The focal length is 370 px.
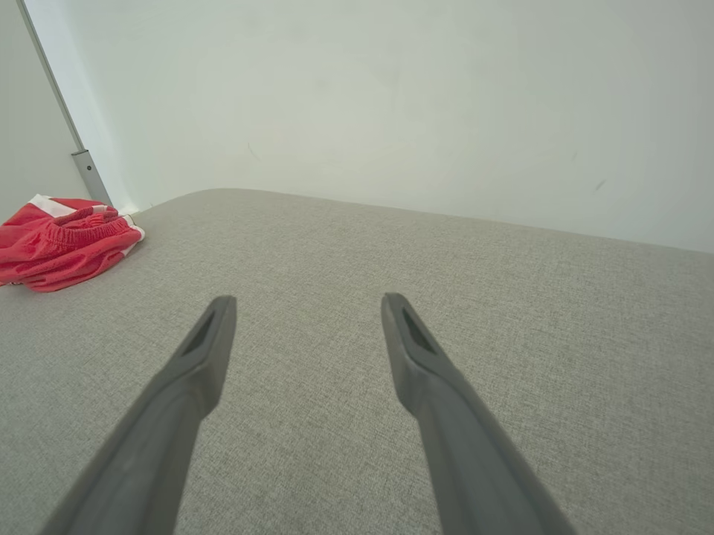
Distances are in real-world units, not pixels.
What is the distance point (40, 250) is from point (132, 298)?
0.383 feet

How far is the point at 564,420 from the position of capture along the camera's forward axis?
174 millimetres

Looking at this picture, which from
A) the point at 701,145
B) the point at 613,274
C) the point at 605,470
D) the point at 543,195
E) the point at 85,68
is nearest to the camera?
the point at 605,470

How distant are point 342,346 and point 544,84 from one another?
42.0cm

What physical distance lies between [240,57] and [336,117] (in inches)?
8.64

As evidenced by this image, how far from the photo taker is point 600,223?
0.486m

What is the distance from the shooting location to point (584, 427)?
17.1 centimetres

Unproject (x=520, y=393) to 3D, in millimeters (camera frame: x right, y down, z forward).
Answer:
(84, 65, 189)

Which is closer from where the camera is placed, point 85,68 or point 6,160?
point 6,160

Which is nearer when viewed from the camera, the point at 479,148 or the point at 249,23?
the point at 479,148

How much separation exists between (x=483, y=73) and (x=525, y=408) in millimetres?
441

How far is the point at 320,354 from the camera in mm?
223

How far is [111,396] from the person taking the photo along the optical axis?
21.2 centimetres

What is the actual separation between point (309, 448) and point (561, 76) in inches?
19.15

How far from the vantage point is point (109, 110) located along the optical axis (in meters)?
0.891

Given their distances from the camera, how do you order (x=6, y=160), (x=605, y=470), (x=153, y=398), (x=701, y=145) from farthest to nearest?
(x=6, y=160), (x=701, y=145), (x=605, y=470), (x=153, y=398)

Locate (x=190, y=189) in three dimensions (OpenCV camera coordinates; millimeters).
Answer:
(-412, -197, 877)

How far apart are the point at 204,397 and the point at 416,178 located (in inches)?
21.54

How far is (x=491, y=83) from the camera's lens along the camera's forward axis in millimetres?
482

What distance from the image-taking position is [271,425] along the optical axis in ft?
0.604

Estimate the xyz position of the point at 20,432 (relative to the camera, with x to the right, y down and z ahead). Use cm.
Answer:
(-21.8, 10.7, 20.0)

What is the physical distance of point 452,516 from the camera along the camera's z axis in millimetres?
61

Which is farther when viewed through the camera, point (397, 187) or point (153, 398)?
point (397, 187)
